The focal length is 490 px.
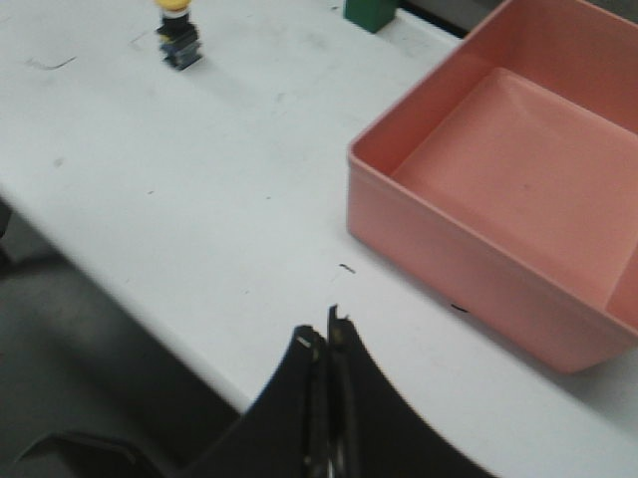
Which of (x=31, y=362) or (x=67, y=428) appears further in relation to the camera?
(x=31, y=362)

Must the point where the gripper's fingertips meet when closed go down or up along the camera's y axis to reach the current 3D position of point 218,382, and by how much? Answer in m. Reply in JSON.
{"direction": "down", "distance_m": 0.082}

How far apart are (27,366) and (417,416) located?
1.17m

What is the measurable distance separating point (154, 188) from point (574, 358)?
368 millimetres

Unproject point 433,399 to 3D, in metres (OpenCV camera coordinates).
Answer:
(0.086, 0.126, 0.361)

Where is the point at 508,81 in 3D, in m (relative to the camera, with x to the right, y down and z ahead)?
(0.216, -0.164, 0.555)

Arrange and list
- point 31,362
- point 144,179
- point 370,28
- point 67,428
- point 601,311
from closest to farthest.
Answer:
1. point 601,311
2. point 144,179
3. point 370,28
4. point 67,428
5. point 31,362

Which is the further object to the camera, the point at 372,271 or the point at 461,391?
the point at 372,271

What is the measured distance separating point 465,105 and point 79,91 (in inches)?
15.95

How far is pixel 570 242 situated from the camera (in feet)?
1.45

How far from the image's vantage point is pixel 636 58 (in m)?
0.47

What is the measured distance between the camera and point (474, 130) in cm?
51.0

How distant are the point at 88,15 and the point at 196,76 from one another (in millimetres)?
165

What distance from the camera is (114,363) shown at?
1.04m

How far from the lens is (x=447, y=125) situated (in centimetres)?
51.2

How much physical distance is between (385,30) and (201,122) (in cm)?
26.2

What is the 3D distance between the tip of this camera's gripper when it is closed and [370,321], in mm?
283

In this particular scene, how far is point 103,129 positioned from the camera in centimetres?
48.5

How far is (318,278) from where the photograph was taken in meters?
0.41

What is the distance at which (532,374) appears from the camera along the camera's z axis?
377mm

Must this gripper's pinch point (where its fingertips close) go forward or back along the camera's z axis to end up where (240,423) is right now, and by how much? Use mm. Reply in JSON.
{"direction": "back", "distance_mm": 43}

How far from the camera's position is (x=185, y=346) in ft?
1.22

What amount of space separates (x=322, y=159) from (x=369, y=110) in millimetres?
88

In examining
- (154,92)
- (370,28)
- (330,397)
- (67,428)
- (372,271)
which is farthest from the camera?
(67,428)

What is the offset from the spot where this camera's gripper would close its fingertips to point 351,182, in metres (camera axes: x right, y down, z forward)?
(0.024, -0.066, 0.259)

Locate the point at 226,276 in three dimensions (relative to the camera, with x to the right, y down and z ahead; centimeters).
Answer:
(-7.4, 4.1, 40.7)

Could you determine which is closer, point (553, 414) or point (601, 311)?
point (601, 311)
